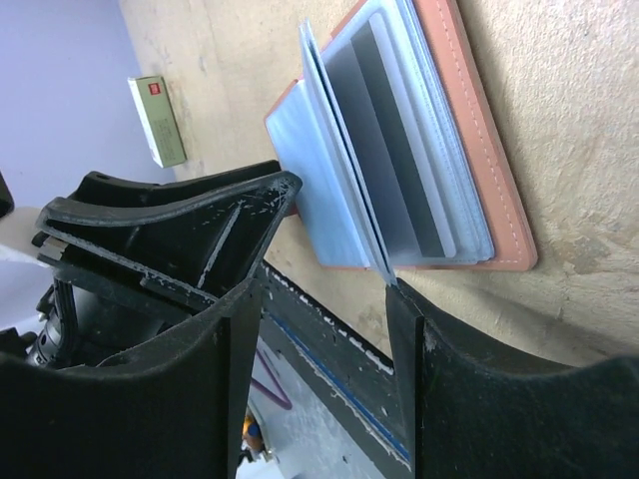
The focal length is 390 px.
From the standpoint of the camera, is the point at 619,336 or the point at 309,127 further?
the point at 309,127

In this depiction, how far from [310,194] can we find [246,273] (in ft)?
0.18

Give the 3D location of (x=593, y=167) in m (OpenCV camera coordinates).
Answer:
(0.067, -0.020, 0.097)

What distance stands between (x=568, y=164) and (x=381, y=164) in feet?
0.20

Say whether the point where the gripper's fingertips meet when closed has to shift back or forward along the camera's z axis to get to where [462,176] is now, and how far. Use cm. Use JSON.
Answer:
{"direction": "back", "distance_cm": 2.9}

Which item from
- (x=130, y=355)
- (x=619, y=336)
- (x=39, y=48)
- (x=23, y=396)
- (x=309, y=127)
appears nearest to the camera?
(x=23, y=396)

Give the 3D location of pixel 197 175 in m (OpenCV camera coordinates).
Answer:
(-0.169, -0.091, 0.514)

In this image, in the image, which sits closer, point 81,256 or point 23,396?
point 23,396

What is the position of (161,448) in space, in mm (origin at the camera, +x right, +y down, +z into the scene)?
(-28, 34, 65)

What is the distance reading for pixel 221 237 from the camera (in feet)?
0.67

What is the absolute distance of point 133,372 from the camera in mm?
60

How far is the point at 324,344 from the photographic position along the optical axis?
12.22 inches

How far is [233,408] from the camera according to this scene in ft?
0.34

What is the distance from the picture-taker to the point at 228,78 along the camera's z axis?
11.51 inches

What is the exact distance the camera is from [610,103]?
89 mm

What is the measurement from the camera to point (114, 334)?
210mm

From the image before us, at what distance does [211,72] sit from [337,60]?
0.702ft

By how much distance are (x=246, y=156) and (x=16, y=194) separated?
492 millimetres

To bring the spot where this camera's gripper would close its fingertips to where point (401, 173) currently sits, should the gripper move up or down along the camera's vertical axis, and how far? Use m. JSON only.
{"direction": "up", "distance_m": 0.041}

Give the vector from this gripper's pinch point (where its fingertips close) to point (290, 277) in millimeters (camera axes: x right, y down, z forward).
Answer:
(-30, 12, 186)

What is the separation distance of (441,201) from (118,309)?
17.4cm

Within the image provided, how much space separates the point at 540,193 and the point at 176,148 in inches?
19.61

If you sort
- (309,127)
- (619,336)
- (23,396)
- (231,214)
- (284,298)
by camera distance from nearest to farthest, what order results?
(23,396) < (619,336) < (309,127) < (231,214) < (284,298)

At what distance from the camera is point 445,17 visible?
0.11m

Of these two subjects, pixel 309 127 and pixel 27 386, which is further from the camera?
pixel 309 127

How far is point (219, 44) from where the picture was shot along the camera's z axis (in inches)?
11.18

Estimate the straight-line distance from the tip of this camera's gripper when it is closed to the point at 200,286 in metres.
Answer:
0.09
